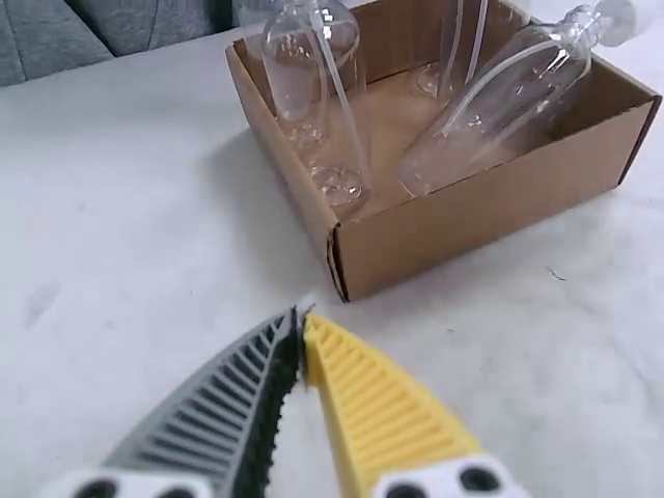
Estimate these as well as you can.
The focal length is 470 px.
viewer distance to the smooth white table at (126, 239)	30.2 cm
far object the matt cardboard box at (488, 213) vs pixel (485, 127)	Pixel (485, 127)
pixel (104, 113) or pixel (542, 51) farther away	Pixel (104, 113)
